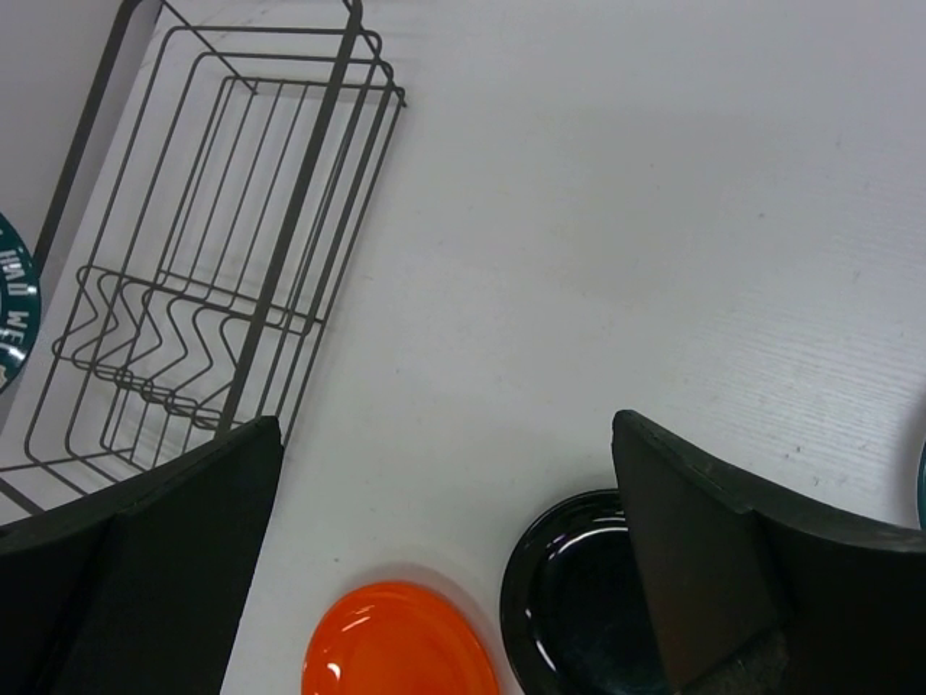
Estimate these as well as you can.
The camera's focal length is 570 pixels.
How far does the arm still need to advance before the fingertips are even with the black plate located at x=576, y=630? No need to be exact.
About 9 millimetres.

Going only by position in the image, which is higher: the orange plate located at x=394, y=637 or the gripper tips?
In the image, the gripper tips appear higher than the orange plate located at x=394, y=637.

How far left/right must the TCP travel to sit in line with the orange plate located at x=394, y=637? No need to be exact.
I'd say 43 millimetres to the left.

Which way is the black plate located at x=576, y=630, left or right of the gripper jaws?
For the black plate located at x=576, y=630, it's right.

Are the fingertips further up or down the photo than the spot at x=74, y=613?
In the photo, the fingertips appear further up.

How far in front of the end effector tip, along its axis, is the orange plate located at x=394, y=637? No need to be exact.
I'd say 17 millimetres.

